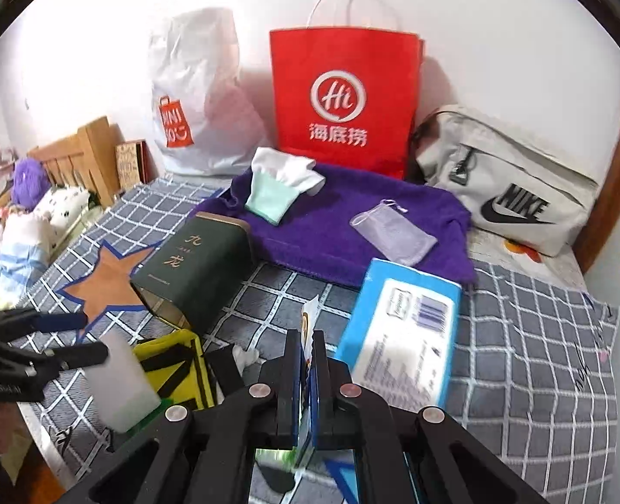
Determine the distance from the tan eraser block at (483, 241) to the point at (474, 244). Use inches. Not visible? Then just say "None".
None
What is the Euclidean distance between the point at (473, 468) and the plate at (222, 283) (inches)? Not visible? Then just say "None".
None
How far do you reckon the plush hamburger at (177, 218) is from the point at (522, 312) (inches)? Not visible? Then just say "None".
None
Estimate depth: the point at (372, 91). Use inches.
13.2
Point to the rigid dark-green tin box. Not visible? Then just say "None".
(196, 265)
